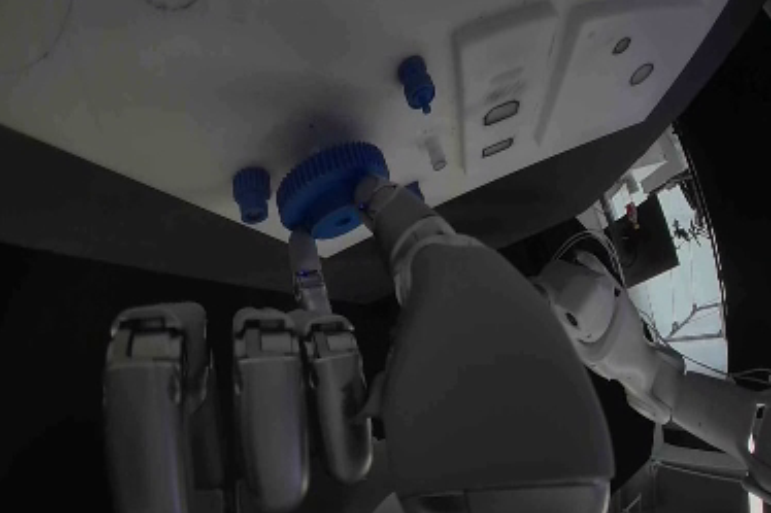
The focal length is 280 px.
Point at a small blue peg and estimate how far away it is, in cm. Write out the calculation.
Position in the image: (417, 87)
Edges: (407, 59), (427, 113)
Size in pixels = √((427 - 407)² + (113 - 59)²) = 58 px
Real size ≈ 2.3 cm
Distance from the camera = focal length · real size / size in pixels = 280 · 2.3 / 58 = 11.1 cm
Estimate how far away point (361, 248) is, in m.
0.319
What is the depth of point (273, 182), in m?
0.155
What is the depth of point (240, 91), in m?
0.095
